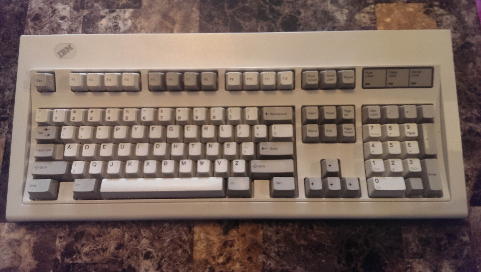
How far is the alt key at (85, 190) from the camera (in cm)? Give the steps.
Endpoints: (73, 189), (100, 189)
Real span ~ 2.9 cm
Span in the image = 100 - 73 = 27 px
Focal length ~ 360 px
Distance from the camera = focal length * real span / span in the image = 360 * 2.9 / 27 = 38.7 cm
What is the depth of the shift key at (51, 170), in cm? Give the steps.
Endpoints: (31, 171), (69, 171)
Real span ~ 4.2 cm
Span in the image = 69 - 31 = 38 px
Distance from the camera = focal length * real span / span in the image = 360 * 4.2 / 38 = 39.8 cm
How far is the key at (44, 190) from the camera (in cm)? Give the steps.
Endpoints: (27, 189), (58, 189)
Real span ~ 3.3 cm
Span in the image = 58 - 27 = 31 px
Distance from the camera = focal length * real span / span in the image = 360 * 3.3 / 31 = 38.3 cm
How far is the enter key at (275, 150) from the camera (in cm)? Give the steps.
Endpoints: (257, 150), (293, 150)
Real span ~ 3.9 cm
Span in the image = 293 - 257 = 36 px
Distance from the camera = focal length * real span / span in the image = 360 * 3.9 / 36 = 39.0 cm
